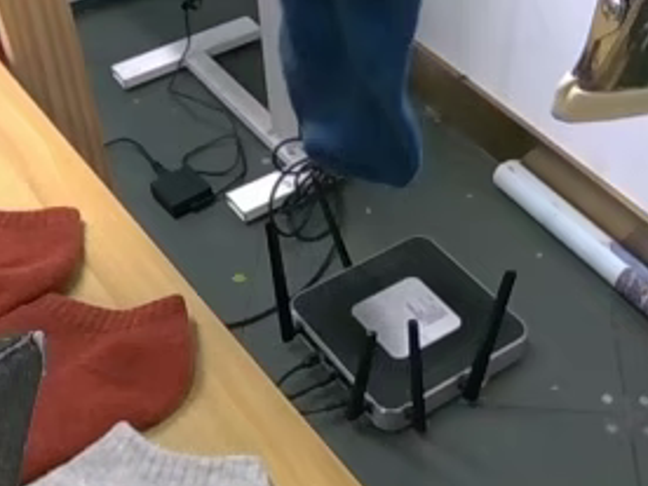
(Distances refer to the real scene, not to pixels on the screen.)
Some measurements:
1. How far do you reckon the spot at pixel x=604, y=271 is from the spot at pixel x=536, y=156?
21.8 centimetres.
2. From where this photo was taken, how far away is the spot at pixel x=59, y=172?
50.1 centimetres.
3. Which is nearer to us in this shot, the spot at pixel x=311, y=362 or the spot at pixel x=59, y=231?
The spot at pixel x=59, y=231.
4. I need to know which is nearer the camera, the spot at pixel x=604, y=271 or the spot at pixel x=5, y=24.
The spot at pixel x=5, y=24.
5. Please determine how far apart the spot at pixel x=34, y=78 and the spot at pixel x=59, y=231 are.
20.1 centimetres.
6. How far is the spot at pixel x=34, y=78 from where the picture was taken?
61.1 centimetres.
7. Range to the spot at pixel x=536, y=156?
136.3 centimetres.
